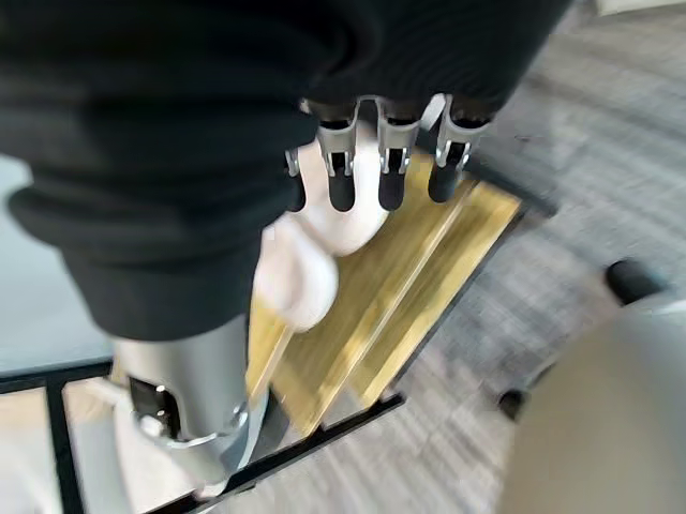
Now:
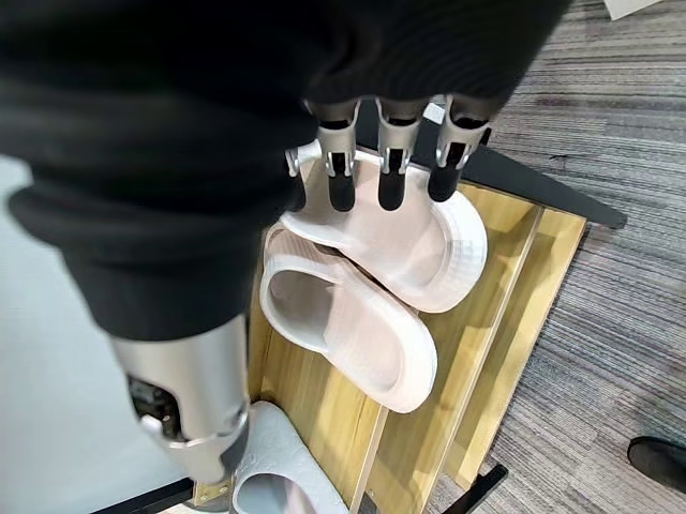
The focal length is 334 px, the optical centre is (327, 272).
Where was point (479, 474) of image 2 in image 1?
[380, 397]
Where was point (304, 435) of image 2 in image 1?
hidden
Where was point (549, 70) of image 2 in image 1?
hidden
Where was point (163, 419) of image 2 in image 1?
on the gripper
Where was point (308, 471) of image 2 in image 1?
hidden
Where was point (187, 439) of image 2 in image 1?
on the gripper
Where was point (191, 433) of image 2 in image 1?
on the gripper
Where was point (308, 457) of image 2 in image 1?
hidden
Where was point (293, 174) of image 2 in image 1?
on the gripper
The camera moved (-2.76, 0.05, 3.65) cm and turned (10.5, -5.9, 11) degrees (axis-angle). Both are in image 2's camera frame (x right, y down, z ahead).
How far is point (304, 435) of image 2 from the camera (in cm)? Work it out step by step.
Match in image 1: hidden, so can't triangulate
Depth ≈ 40.2 cm
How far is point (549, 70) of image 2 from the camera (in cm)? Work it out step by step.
Match in image 1: hidden, so can't triangulate
Depth ≈ 57.2 cm
